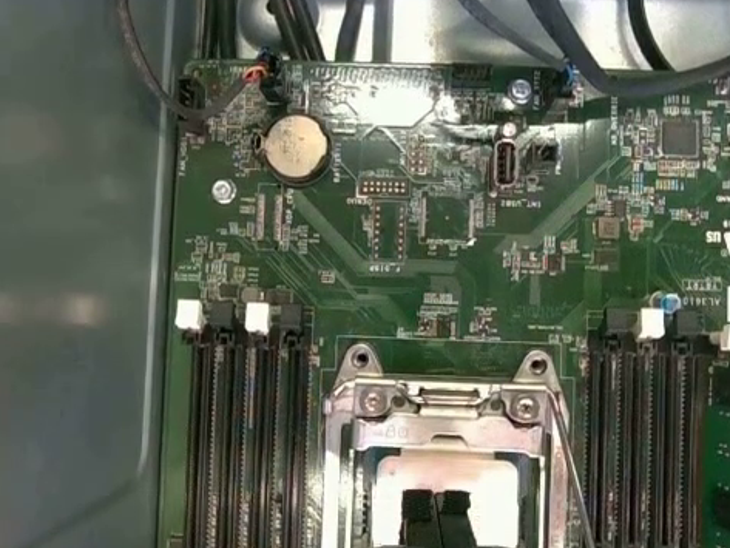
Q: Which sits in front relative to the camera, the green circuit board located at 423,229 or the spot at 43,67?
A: The spot at 43,67
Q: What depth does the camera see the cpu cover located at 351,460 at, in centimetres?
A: 18.8 centimetres
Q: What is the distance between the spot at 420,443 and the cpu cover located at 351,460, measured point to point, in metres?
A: 0.022 metres
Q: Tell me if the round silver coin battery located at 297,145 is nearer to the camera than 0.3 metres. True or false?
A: True
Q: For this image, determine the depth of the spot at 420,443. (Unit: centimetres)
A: 18.4 centimetres
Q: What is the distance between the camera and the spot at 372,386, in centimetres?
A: 18.9 centimetres
